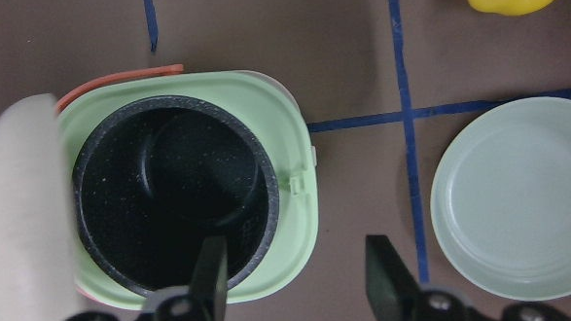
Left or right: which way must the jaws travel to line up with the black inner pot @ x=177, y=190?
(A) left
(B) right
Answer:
(A) left
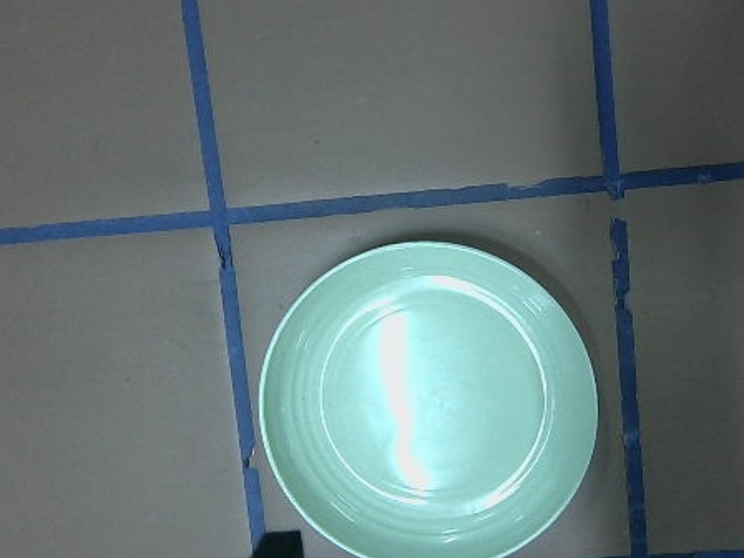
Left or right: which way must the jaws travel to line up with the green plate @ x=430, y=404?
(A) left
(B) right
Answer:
(A) left
